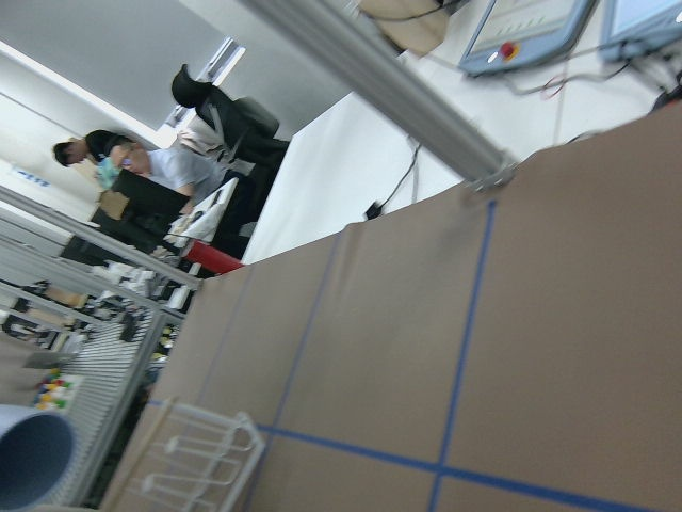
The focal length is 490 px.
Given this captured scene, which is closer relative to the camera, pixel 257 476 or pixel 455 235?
pixel 455 235

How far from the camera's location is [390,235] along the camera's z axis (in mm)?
778

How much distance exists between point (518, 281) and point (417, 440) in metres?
0.21

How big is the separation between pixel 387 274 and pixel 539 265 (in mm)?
262

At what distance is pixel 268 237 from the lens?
5.761 ft

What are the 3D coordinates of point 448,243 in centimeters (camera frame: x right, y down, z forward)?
(14.3, -1.4, 65.6)

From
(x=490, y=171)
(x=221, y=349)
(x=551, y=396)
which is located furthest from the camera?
(x=221, y=349)

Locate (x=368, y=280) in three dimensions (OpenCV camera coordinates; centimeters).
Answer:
(4.2, 4.1, 77.6)

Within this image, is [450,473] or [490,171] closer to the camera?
[450,473]

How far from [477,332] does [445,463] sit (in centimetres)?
14.3

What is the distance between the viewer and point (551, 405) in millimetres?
446

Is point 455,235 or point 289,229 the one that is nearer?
point 455,235

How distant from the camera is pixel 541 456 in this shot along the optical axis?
1.426ft

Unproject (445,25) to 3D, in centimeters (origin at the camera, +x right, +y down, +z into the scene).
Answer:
(25.7, -56.2, 120.5)

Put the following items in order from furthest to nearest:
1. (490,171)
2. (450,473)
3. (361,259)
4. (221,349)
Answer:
(221,349)
(361,259)
(490,171)
(450,473)

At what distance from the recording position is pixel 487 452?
47.9 centimetres

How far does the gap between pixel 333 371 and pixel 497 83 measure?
2.042 feet

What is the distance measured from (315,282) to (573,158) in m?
0.51

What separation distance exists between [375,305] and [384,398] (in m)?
0.15

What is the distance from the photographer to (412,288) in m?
0.68

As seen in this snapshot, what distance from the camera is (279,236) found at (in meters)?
1.67

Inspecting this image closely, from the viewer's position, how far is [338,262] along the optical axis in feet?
2.88

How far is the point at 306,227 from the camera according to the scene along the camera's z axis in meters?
1.50
